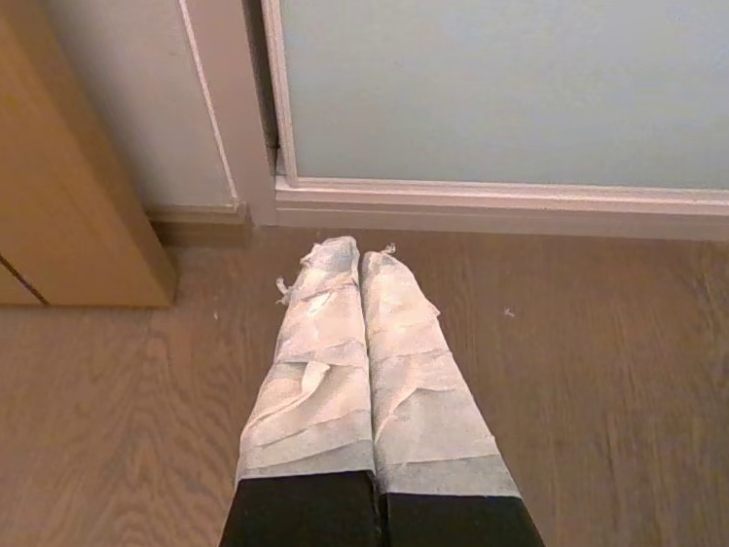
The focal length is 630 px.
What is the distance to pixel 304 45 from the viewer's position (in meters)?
0.552

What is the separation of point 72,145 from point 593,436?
23.20 inches

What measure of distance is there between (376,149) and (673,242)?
1.292 feet

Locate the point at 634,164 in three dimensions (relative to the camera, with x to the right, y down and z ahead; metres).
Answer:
(0.286, -0.116, 0.715)

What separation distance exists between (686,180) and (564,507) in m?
0.382

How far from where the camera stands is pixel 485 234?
80.8 centimetres

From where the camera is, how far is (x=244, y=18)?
0.509 m

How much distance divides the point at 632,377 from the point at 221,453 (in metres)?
0.462

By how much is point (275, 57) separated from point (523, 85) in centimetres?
22.9

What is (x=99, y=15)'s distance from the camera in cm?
48.3

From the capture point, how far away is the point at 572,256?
79.9 centimetres

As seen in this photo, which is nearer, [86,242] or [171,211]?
[86,242]

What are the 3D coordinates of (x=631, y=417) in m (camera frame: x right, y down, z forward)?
(0.286, 0.156, 0.713)

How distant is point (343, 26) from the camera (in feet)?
1.762

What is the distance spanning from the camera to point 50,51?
1.305 ft

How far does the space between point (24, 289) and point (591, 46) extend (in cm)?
61.3

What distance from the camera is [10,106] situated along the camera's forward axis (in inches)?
15.94

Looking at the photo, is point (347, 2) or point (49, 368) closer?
point (347, 2)

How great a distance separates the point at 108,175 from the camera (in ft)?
1.672

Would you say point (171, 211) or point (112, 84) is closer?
point (112, 84)

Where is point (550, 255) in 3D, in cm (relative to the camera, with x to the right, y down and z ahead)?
(22.3, -2.1, 79.8)
